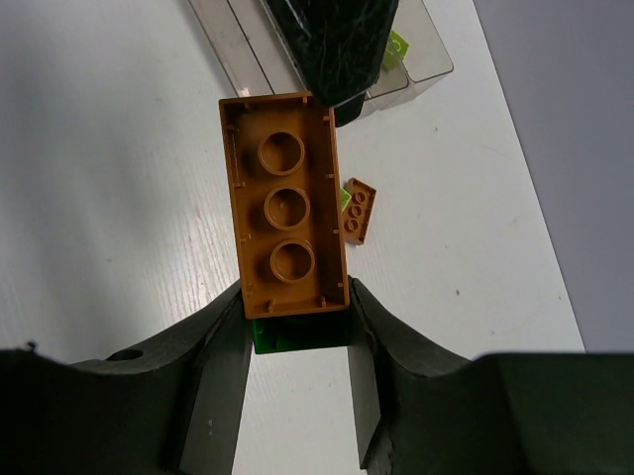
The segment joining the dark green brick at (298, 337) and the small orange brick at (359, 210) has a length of 28.2 cm.
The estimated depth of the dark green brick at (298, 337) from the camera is 13.3 cm.
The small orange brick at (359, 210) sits 40.3 cm from the camera.
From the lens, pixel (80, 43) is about 31.2 cm away.
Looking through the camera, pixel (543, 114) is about 53.7 cm away.
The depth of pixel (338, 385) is 36.6 cm.
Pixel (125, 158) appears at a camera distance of 31.3 cm.
